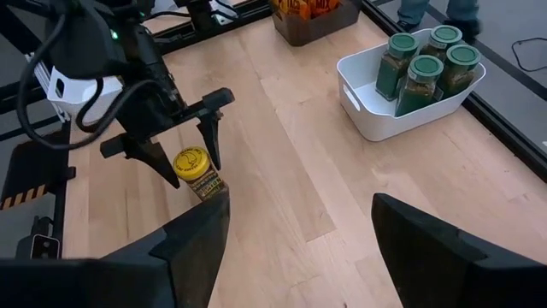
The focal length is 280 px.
Input: Distance from the upright yellow-lidded jar at (197, 174) to the surface at (438, 120)? In millimeters, please. Roughly is fine.
Output: 408 millimeters
Input: So how far away from us is the upright yellow-lidded jar at (197, 174) in this picture? In millimeters, please. Roughly is fine.
Output: 361 millimeters
Input: Which is the more distant of the surface at (302, 126) and the surface at (74, 133)?
Output: the surface at (74, 133)
Input: Between the surface at (279, 234) and the surface at (220, 157), how much farther out is the latter? In millimeters, please. Roughly is fine.
Output: 90 millimeters
Input: Which is farther out, the surface at (340, 239) or the surface at (438, 120)?
Output: the surface at (438, 120)
Input: Please determine how far apart the surface at (340, 239) and the surface at (220, 157) are. In millimeters, please. Roughly is fine.
Output: 247 millimeters
Input: Depth of the surface at (143, 198) from the viewer? In millimeters, please. Roughly is fine.
Output: 479 millimeters
